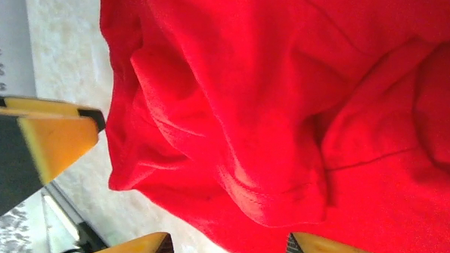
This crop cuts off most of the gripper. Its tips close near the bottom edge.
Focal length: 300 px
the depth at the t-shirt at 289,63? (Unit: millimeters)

145 mm

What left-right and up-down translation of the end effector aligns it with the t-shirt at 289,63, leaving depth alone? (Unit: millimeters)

right 29 mm / up 40 mm

